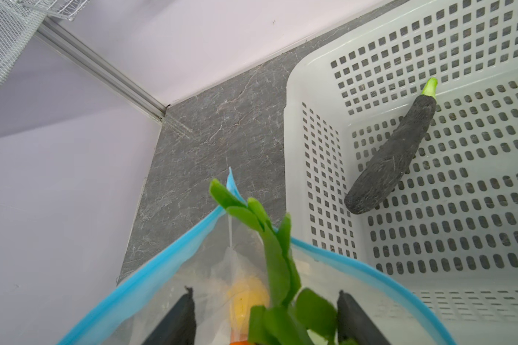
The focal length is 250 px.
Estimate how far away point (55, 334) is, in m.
0.435
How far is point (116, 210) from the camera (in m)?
0.556
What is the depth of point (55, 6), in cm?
32.6
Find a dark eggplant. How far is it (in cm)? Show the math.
Position in the image: (394, 152)
Edge pixels: (352, 213), (436, 101)
Apparent size = √((436 - 352)² + (213 - 101)²) = 140 px
Actual size ≈ 14.6 cm
Depth = focal length · actual size / apparent size = 250 · 14.6 / 140 = 26.1 cm
